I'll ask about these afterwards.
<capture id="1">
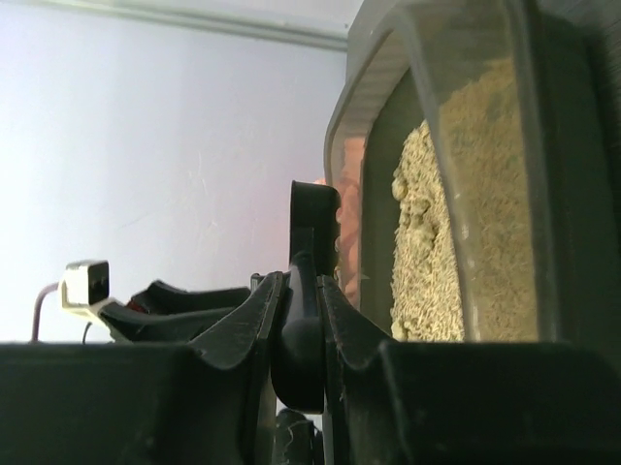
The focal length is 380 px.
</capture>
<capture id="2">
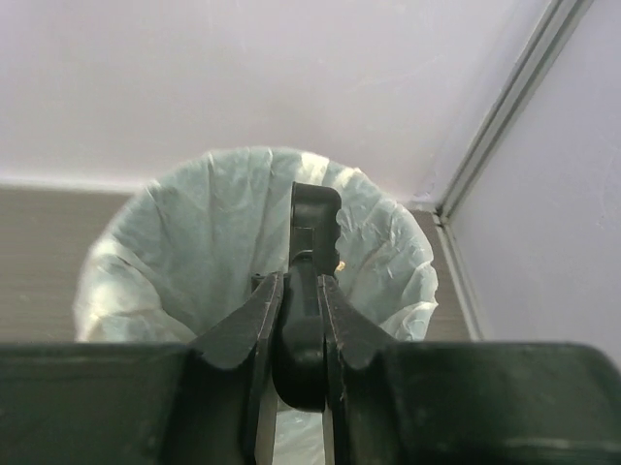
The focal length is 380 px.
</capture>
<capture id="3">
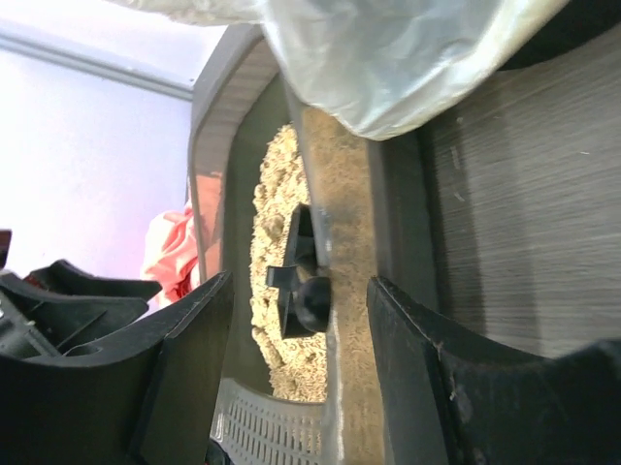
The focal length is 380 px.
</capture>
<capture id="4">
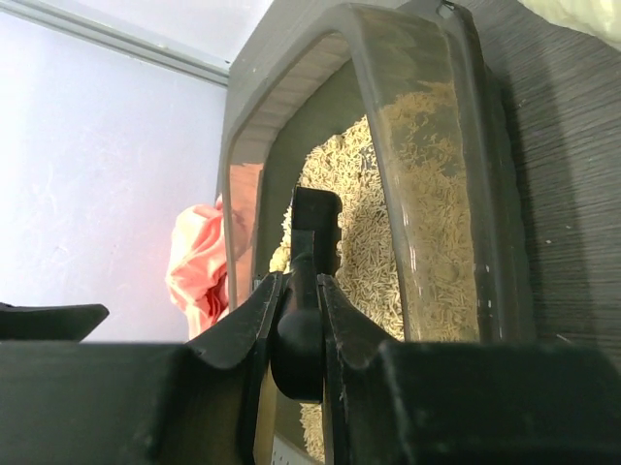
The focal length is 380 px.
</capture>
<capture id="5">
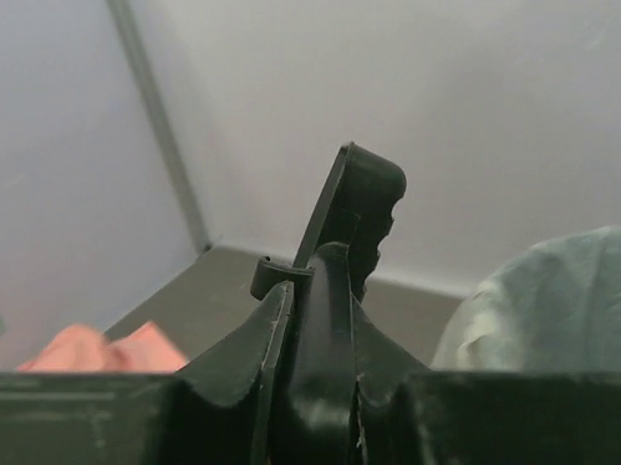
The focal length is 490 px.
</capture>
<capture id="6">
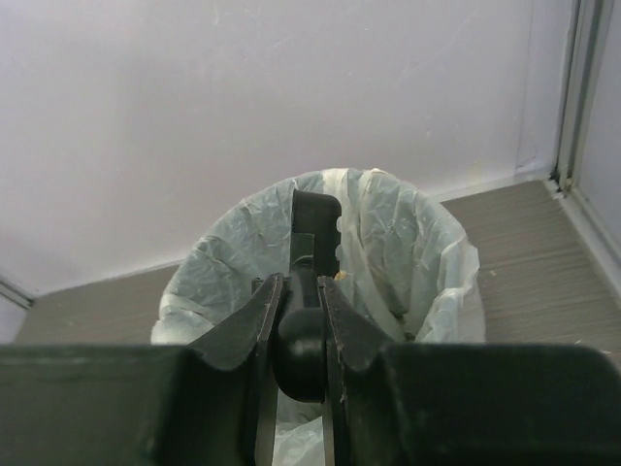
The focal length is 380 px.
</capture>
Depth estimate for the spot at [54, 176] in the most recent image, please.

66 cm

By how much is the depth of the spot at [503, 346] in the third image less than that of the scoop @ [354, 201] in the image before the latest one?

10 cm

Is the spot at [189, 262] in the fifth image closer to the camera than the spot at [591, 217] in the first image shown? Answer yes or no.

No

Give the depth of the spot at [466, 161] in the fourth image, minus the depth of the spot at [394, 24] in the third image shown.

5 cm

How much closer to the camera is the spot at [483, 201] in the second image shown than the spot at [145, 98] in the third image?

29 cm

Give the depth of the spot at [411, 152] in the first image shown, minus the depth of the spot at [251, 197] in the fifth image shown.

-58 cm

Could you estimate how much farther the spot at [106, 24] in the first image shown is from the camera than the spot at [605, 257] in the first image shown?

60 cm

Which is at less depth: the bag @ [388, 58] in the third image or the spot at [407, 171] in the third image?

The bag @ [388, 58] in the third image

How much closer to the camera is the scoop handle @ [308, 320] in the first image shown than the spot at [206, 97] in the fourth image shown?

76 cm

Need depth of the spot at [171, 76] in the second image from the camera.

52 cm

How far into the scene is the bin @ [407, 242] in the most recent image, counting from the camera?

32 cm

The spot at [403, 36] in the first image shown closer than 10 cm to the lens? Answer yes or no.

No

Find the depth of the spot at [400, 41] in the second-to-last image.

65 cm

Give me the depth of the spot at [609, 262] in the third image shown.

17 cm

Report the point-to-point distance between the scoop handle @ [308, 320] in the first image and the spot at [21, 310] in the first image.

85 cm

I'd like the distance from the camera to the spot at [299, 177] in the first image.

85 cm

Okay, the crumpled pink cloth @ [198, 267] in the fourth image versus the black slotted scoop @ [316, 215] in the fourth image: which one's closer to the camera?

The black slotted scoop

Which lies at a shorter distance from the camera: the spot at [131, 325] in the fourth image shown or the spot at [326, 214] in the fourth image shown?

The spot at [326, 214] in the fourth image shown

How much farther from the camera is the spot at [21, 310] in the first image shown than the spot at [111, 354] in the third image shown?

66 cm

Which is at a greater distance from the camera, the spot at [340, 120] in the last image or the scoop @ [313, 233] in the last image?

The spot at [340, 120] in the last image

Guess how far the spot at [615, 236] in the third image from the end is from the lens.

18 cm

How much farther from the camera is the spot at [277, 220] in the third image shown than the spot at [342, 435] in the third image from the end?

33 cm

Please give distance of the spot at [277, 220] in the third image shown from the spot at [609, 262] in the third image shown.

28 cm

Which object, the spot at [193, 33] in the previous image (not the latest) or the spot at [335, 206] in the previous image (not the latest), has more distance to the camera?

The spot at [193, 33] in the previous image (not the latest)

